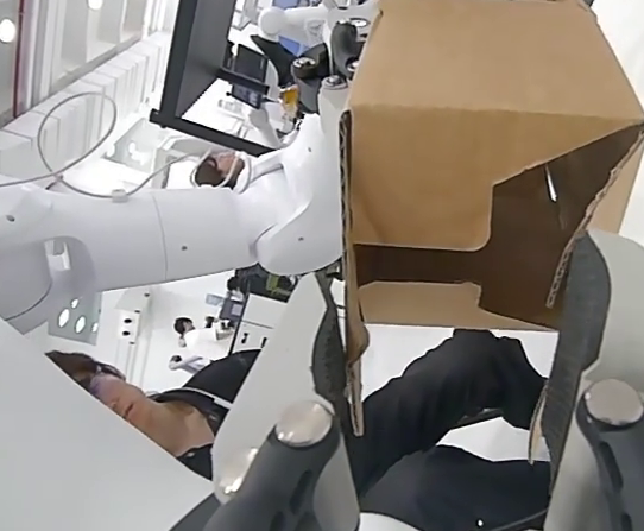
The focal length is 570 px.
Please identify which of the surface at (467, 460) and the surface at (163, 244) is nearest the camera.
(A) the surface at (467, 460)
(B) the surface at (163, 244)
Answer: (B)
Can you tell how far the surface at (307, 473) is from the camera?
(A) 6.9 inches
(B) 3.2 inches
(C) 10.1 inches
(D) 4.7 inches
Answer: (B)
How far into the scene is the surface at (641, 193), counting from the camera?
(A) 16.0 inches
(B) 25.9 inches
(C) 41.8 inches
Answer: (A)
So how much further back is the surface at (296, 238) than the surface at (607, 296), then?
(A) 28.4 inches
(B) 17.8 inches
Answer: (B)
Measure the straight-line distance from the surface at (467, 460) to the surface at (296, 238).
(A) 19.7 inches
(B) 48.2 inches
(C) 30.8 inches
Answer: (A)
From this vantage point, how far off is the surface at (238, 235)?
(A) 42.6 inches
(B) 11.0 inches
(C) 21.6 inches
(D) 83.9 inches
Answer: (C)
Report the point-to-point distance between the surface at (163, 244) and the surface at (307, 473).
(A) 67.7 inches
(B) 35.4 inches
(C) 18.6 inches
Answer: (C)
